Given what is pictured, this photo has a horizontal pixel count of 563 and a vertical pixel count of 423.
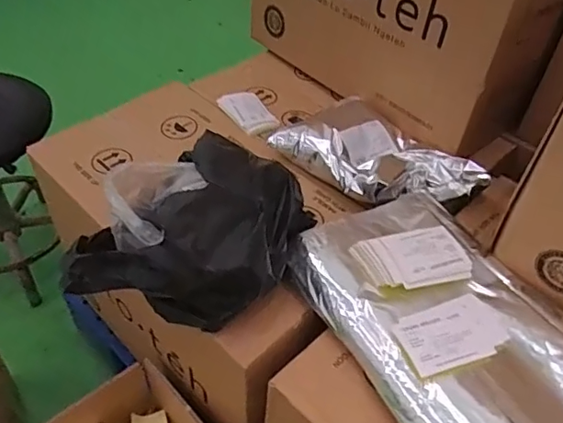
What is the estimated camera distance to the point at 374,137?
2.327 ft

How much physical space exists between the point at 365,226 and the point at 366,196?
5.7cm

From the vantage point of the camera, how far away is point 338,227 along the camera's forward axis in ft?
1.913

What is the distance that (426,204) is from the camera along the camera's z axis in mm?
634

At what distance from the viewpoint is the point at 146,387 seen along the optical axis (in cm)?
73.6

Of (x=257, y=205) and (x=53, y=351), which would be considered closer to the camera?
(x=257, y=205)

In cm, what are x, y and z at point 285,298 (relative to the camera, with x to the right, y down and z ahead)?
(0.4, 9.2, 55.5)

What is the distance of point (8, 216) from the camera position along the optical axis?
111.7cm

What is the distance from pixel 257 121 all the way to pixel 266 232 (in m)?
0.303

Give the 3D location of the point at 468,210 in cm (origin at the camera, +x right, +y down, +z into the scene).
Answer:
(24.6, -0.2, 68.5)

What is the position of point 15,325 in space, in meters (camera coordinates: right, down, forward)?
(-0.546, 0.234, 1.074)

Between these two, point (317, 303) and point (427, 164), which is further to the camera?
point (427, 164)

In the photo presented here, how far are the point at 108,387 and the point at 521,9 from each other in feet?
2.253

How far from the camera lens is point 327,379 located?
0.497 metres

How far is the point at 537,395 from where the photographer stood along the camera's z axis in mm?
446

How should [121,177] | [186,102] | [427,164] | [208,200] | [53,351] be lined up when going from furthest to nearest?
[53,351], [186,102], [427,164], [121,177], [208,200]

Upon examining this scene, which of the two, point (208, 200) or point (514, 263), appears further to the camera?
point (514, 263)

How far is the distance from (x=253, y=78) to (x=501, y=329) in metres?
0.554

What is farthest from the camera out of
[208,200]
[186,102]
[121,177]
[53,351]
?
[53,351]

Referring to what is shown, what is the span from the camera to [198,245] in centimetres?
45.6

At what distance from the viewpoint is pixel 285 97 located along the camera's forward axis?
2.769 feet

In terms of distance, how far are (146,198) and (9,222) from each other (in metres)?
0.741

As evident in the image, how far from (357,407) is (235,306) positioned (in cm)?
14.6
